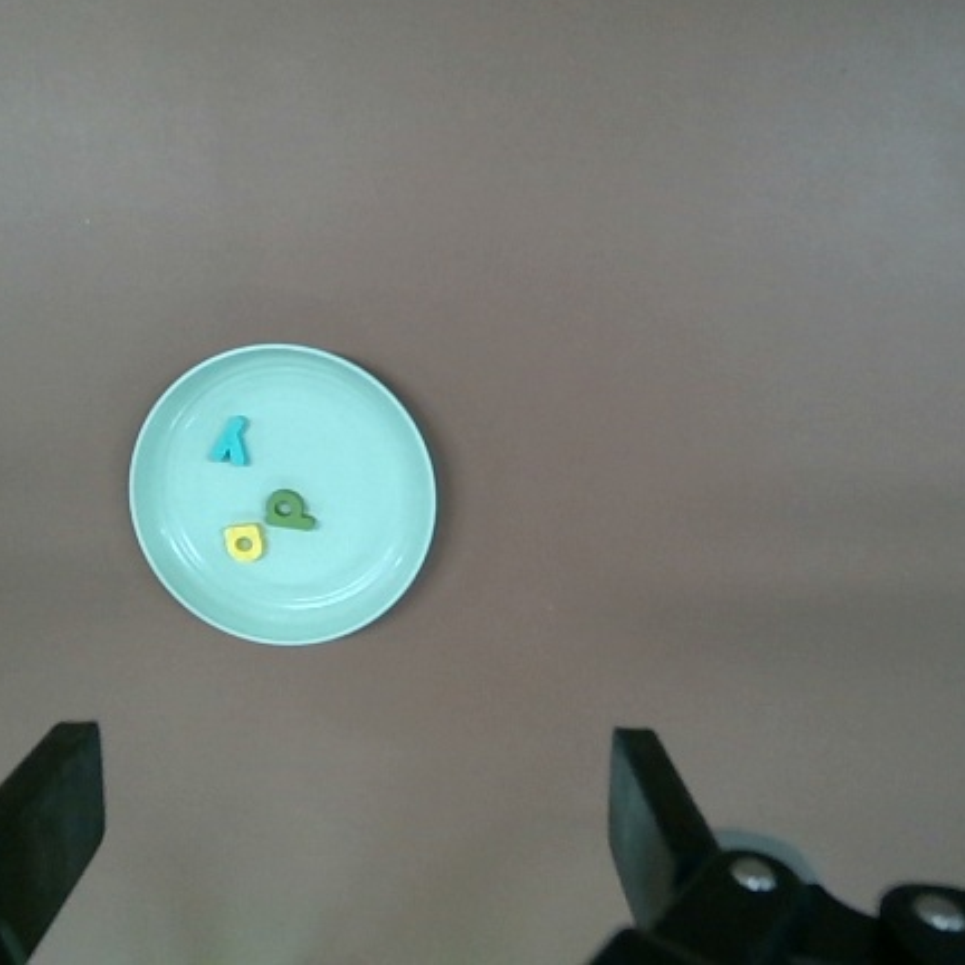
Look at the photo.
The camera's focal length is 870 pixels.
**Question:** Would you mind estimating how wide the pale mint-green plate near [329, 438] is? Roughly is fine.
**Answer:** Approx. 0.20 m.

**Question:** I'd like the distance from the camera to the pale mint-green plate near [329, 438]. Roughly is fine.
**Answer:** Approx. 0.57 m.

